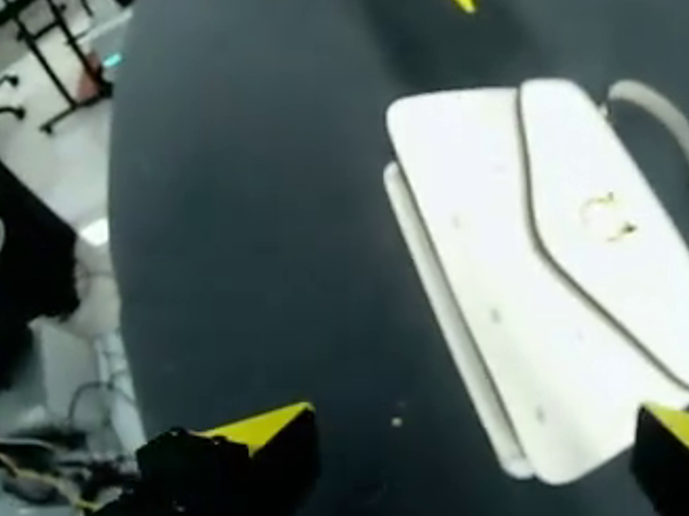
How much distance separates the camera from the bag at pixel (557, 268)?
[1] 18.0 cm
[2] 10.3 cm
1
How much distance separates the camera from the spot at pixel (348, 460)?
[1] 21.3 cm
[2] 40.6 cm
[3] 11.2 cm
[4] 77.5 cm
1
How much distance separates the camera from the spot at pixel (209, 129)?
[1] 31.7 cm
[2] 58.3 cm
1
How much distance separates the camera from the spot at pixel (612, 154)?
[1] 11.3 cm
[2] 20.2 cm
2
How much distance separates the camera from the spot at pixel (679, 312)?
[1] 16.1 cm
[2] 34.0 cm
1
